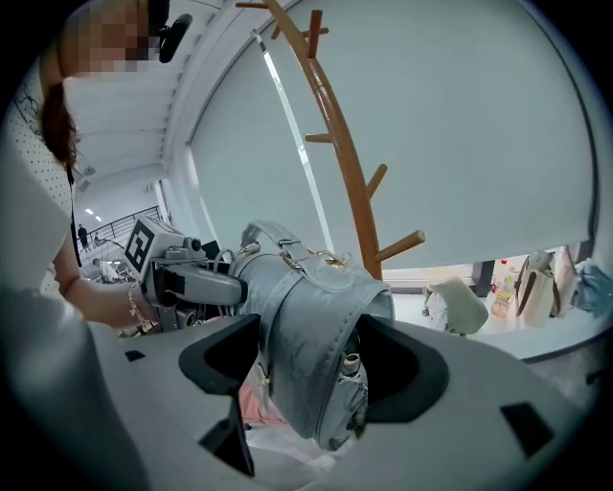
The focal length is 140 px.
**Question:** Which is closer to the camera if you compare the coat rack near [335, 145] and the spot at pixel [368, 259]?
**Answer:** the coat rack near [335, 145]

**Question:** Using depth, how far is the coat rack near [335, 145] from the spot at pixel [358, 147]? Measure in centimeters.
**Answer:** 50.4 centimeters

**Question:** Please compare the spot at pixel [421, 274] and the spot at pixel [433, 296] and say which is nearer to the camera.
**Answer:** the spot at pixel [433, 296]

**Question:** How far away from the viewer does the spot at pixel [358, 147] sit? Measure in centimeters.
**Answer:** 56.7 centimeters

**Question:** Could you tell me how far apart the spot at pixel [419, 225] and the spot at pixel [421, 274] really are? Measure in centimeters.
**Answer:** 45.9 centimeters

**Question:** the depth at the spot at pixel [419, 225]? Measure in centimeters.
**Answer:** 54.8 centimeters

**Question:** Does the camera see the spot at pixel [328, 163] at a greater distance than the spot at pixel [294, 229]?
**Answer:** no

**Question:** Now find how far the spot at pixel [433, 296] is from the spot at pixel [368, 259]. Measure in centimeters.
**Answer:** 60.8 centimeters

